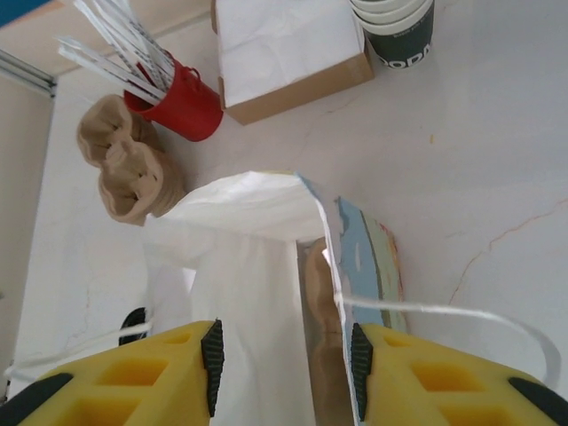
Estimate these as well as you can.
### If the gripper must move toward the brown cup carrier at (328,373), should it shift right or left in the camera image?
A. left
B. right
B. right

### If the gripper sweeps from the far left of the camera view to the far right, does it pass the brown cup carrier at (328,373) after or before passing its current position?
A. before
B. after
B. after

